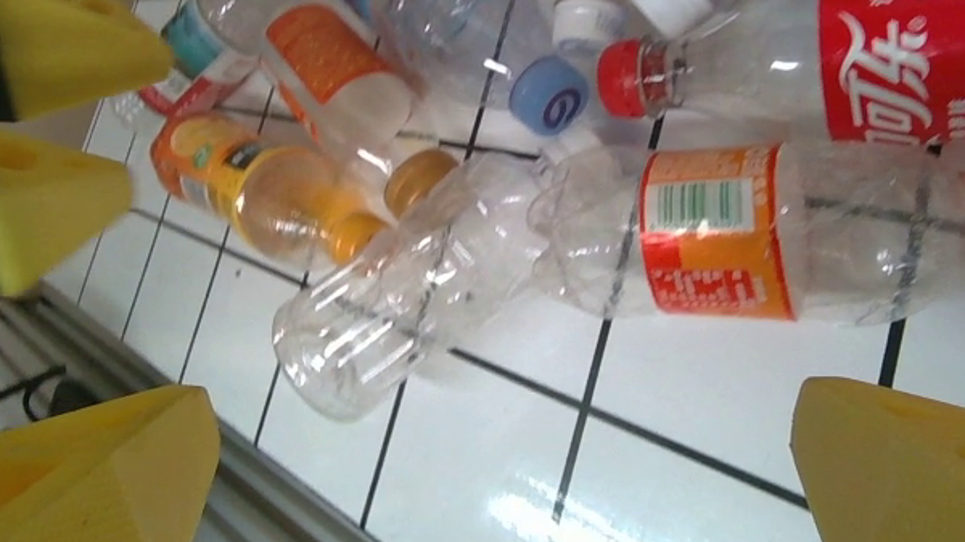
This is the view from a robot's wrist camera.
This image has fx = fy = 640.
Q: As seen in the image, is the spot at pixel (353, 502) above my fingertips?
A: no
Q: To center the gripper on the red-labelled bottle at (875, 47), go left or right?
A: right
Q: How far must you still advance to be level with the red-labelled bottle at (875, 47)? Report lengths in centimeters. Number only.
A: 10.5
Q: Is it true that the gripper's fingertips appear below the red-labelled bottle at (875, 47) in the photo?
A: yes
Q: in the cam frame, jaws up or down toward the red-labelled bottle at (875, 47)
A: up
